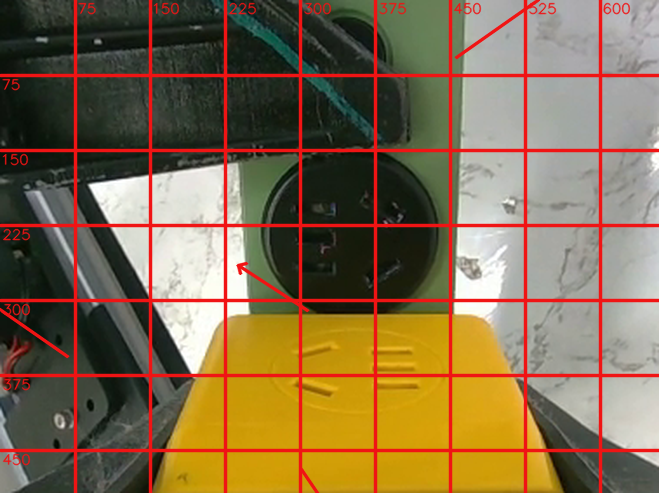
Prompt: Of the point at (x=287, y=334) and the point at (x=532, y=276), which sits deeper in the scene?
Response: The point at (x=532, y=276).

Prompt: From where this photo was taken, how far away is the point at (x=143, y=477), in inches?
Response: 3.6 inches.

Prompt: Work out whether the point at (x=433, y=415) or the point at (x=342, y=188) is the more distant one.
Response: The point at (x=342, y=188).

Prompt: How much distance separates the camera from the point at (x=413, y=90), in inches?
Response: 5.4 inches.

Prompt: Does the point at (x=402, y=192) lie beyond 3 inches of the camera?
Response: Yes.

